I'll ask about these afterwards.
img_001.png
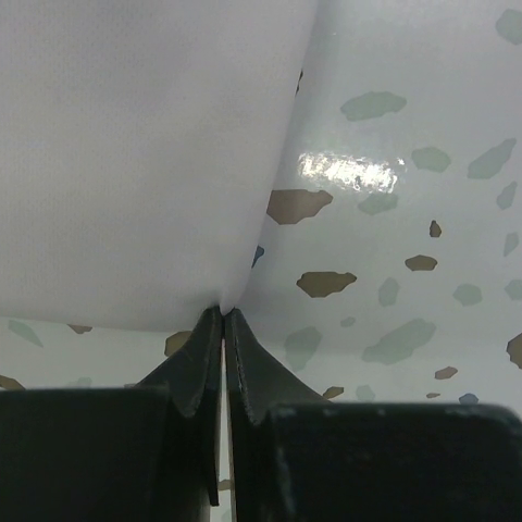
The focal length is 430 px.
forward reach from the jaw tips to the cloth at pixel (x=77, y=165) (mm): 20
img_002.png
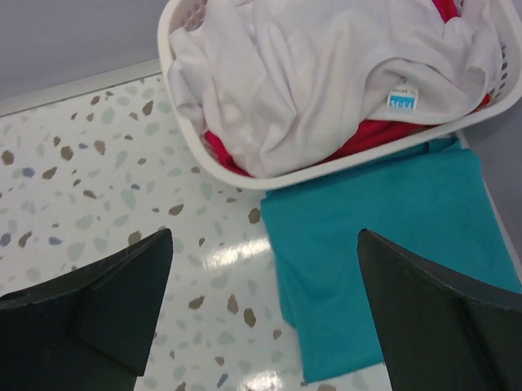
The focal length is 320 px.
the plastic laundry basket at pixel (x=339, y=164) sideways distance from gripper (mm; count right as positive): +67
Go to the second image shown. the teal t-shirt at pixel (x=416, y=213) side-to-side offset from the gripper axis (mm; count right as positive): +164
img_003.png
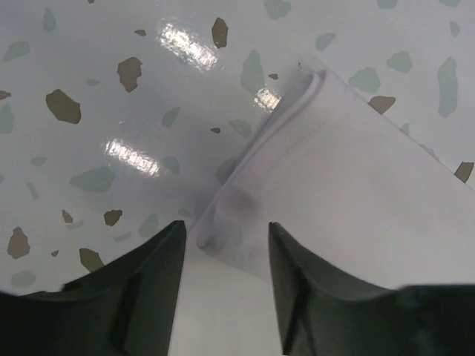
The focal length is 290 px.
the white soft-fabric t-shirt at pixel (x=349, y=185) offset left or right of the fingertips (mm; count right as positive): +73
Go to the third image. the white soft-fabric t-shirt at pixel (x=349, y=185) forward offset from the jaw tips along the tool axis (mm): 32
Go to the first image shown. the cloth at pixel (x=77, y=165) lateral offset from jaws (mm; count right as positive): -42
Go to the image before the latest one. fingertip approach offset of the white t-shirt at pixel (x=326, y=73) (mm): 183
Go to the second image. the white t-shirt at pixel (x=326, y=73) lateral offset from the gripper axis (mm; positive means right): +53
